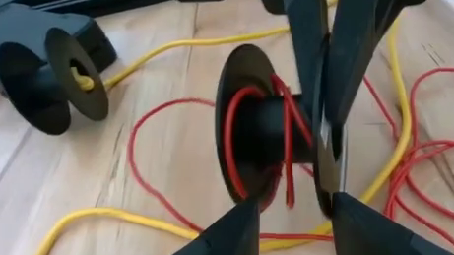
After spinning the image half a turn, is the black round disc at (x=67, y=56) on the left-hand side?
no
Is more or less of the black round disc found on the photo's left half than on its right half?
more
